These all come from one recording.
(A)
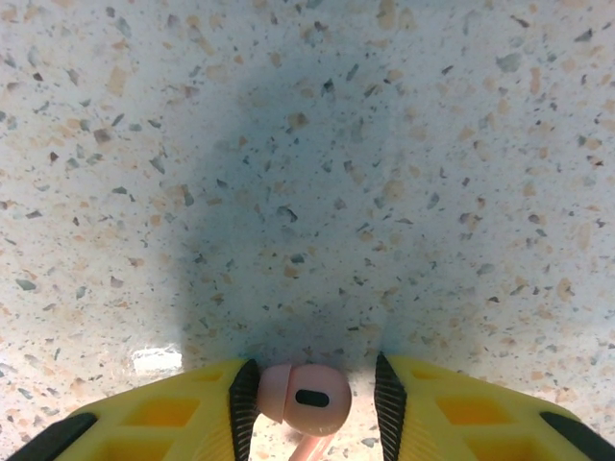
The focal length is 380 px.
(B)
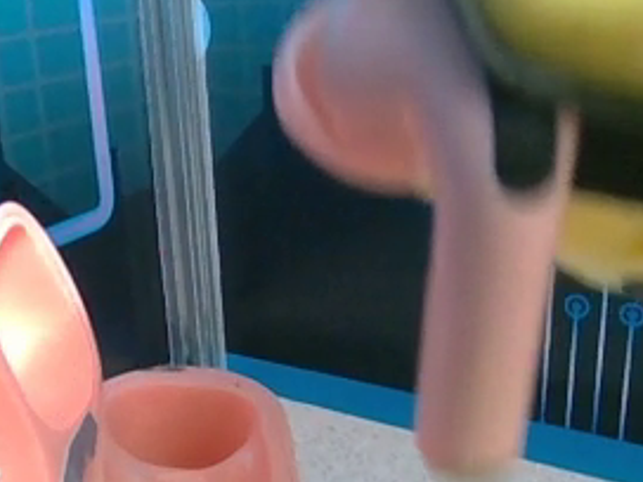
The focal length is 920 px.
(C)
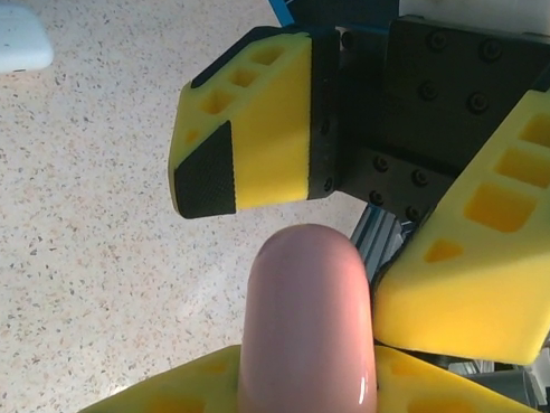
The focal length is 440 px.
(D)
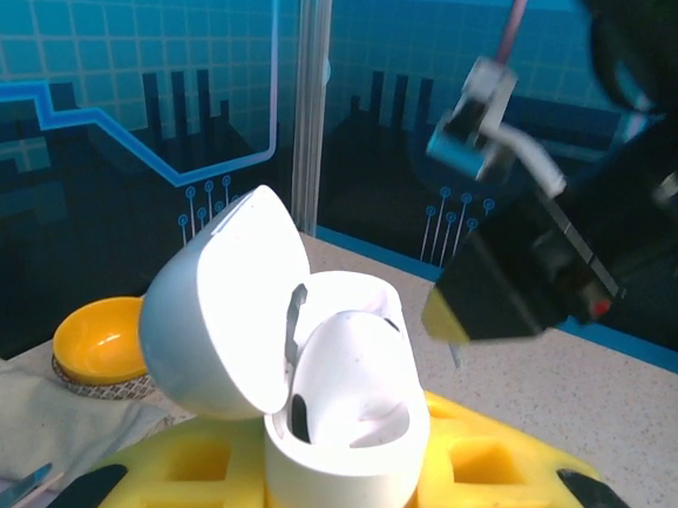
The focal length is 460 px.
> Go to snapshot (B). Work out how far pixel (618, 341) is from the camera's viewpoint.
67.3 centimetres.
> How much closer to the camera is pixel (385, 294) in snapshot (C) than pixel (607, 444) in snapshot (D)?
40.5 centimetres.
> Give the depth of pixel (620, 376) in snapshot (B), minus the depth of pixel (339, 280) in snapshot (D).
58.2 centimetres.
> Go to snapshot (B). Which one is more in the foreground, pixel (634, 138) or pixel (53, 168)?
Pixel (634, 138).
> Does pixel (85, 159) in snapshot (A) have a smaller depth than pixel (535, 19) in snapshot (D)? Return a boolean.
True
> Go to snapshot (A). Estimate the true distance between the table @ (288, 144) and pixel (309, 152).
0.5 centimetres.
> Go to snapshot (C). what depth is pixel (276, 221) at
49.2 centimetres.
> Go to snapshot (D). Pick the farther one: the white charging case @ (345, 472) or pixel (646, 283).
Pixel (646, 283).
